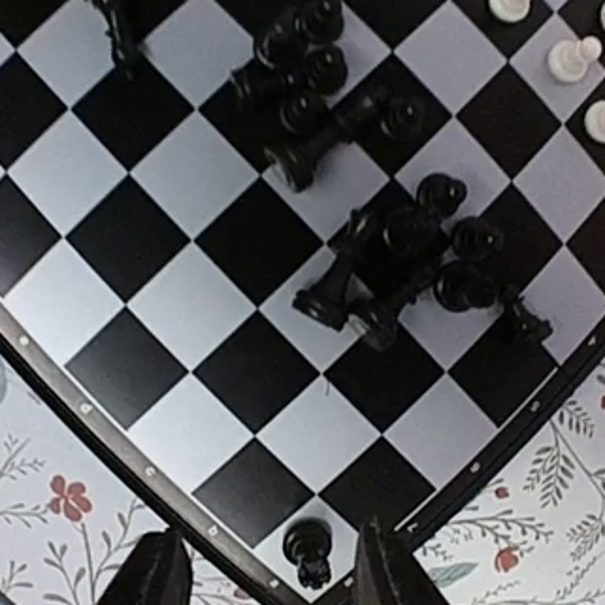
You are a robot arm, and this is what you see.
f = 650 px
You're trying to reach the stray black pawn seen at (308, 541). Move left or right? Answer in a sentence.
With respect to the fingers, the stray black pawn seen at (308, 541) is located on the right.
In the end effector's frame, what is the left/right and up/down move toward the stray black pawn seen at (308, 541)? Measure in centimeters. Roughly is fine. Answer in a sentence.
The gripper should go 2 centimeters to the right and 10 centimeters down.
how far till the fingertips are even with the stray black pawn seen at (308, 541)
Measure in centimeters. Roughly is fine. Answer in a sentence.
Moving straight along its axis, the tool tip reaches the level of the stray black pawn seen at (308, 541) after 8 centimeters.
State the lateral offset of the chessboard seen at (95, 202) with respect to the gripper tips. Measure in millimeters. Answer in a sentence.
The off-center distance of the chessboard seen at (95, 202) from the gripper centerline is 57 millimeters to the left.
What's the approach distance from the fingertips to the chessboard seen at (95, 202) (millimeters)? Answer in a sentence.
The axial distance from the jaws to the chessboard seen at (95, 202) is 135 millimeters.
